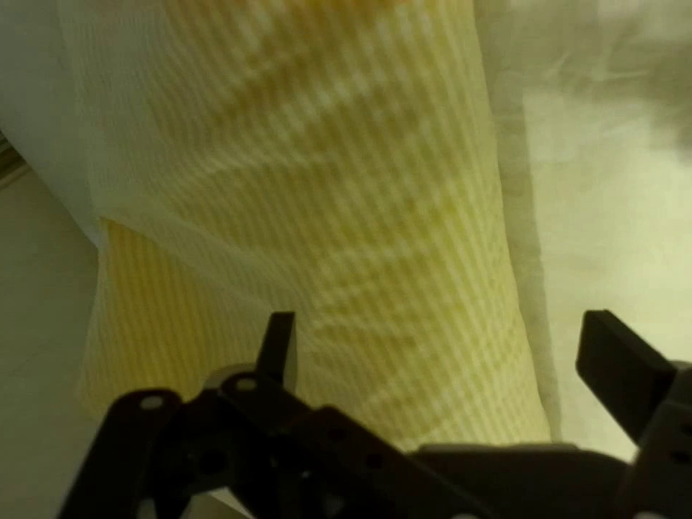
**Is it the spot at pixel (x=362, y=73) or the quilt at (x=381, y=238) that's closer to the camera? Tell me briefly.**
Going with the spot at pixel (x=362, y=73).

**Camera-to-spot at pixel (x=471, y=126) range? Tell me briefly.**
9.1 in, roughly.

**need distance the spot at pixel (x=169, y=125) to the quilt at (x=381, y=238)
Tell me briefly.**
4.6 in or so.

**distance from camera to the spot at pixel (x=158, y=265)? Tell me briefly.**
Roughly 14.7 in from the viewpoint.

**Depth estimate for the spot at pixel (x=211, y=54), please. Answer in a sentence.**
I'd estimate 8.6 in.

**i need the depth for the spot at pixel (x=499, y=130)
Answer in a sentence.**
It's 12.4 in away.

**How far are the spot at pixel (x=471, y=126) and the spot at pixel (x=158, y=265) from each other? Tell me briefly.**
Estimated: 9.5 in.

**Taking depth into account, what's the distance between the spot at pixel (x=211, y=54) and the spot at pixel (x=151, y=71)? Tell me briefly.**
Best guess: 1.8 in.

